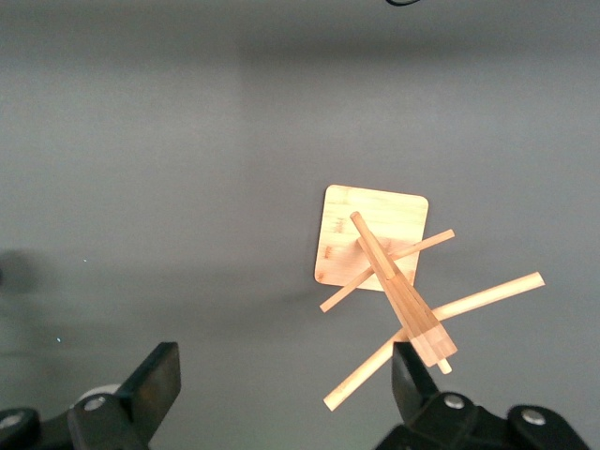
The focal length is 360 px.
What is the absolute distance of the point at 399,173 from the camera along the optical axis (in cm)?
56.3

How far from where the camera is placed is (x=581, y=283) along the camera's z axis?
588 millimetres

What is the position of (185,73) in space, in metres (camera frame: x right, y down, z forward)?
(-0.177, -0.231, 0.545)

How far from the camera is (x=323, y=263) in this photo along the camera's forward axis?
58.6 centimetres

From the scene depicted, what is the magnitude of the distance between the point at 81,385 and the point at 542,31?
946mm

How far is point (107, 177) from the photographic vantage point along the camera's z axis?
577mm

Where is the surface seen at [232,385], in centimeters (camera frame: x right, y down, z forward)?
(-12.4, 28.1, 63.8)

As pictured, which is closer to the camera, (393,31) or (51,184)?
(393,31)

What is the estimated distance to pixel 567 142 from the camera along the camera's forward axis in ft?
1.798

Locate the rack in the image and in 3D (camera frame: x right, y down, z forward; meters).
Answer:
(376, 248), at (0.071, 0.022, 0.351)

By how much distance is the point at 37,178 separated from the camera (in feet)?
1.902

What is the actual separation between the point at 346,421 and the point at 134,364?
38.9cm

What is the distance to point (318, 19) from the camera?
526mm

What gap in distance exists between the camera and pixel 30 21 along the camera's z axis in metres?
0.537

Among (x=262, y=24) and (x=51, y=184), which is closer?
(x=262, y=24)

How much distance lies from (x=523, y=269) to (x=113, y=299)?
0.684 m

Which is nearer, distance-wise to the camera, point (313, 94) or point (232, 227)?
point (313, 94)

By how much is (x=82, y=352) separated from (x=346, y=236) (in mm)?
505
